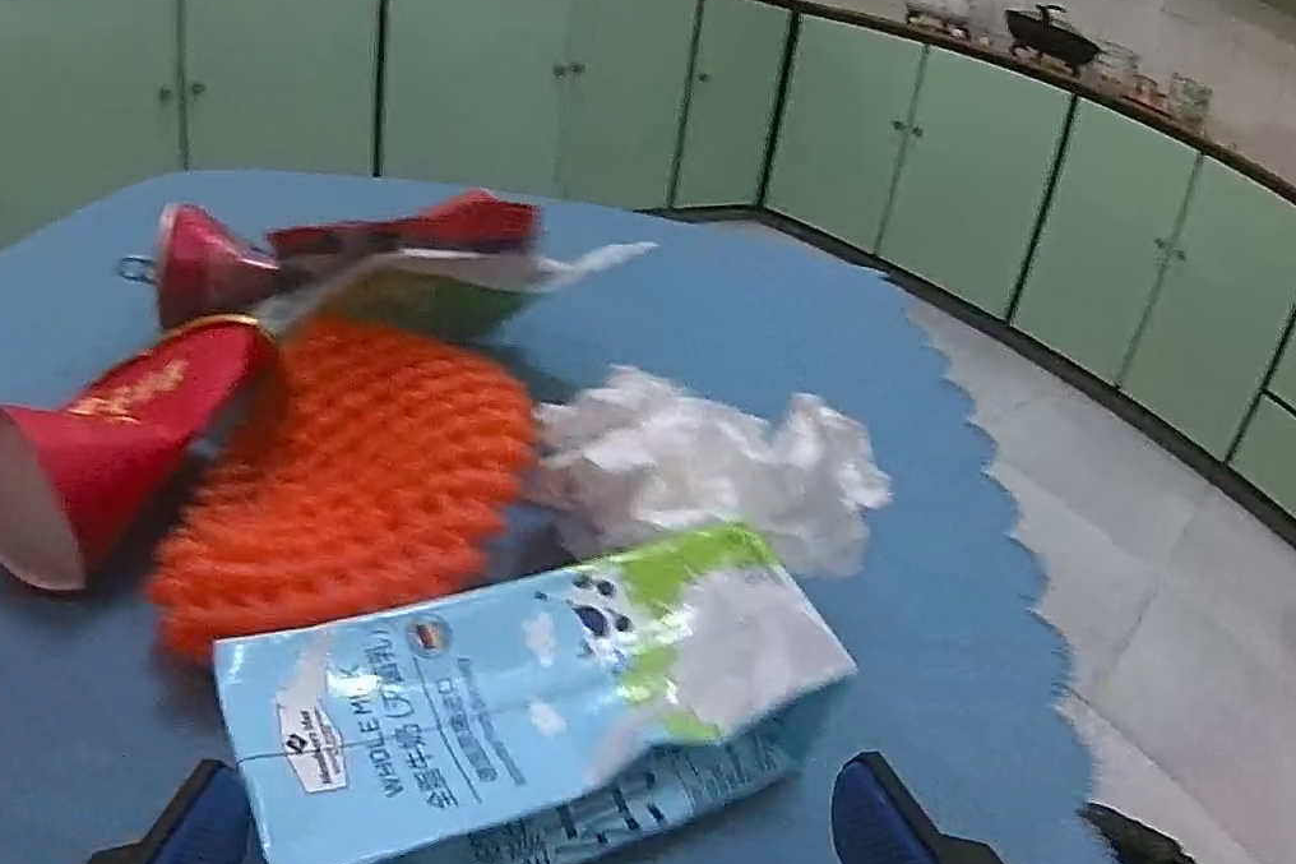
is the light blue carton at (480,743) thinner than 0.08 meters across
yes
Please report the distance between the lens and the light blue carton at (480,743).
roughly 127 millimeters
